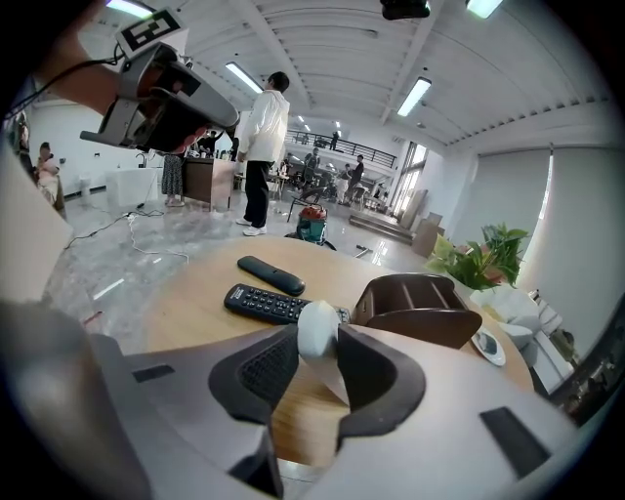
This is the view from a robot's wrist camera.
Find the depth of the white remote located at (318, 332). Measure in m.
about 0.093m
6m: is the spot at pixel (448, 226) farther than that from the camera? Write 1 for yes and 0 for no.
0
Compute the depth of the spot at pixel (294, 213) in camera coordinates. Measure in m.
about 2.864m
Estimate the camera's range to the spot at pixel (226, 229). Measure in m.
about 1.506m
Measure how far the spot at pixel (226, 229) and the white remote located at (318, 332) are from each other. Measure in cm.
about 175.7cm
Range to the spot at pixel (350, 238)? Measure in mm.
about 2350mm
